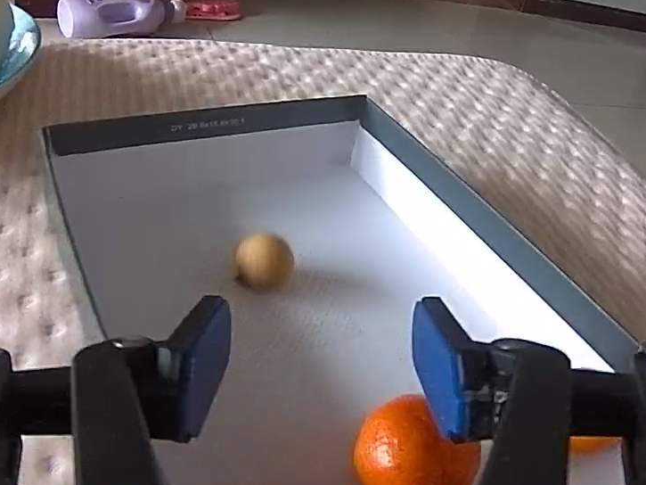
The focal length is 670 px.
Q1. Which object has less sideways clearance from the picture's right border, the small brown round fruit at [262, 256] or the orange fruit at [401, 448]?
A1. the orange fruit

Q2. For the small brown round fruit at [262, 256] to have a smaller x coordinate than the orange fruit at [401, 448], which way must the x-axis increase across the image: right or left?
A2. right

